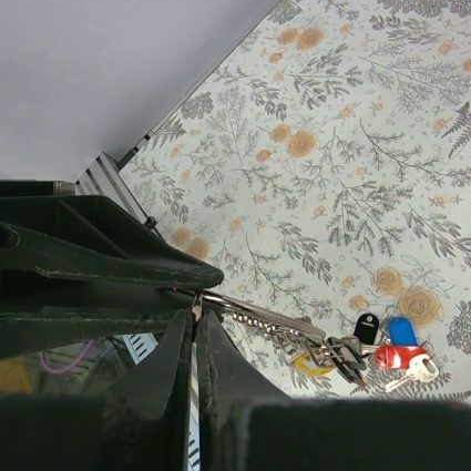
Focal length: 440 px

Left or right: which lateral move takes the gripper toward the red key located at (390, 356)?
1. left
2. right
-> 2
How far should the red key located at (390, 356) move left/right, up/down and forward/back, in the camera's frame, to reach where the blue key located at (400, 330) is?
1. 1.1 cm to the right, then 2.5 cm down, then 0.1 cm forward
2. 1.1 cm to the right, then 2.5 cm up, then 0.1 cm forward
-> 2
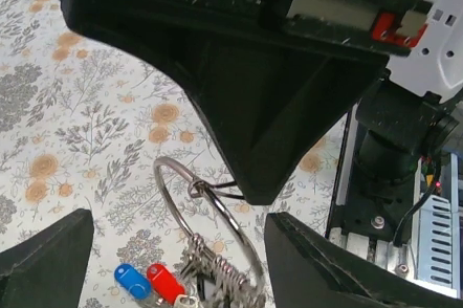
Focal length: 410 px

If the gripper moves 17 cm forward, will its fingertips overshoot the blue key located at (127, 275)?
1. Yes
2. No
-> 1
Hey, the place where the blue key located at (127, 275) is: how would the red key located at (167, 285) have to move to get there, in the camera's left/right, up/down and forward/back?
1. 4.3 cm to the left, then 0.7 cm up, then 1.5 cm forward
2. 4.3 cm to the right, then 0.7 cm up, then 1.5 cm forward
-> 1
